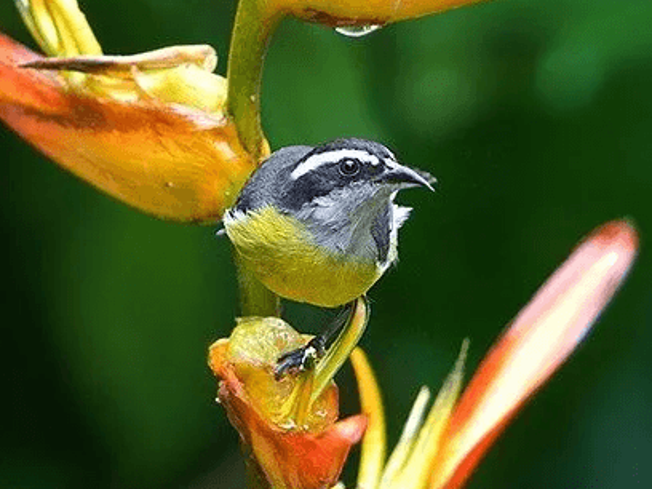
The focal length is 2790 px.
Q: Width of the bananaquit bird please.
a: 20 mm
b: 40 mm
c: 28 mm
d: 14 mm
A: b
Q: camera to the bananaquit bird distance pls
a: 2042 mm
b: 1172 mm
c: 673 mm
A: c
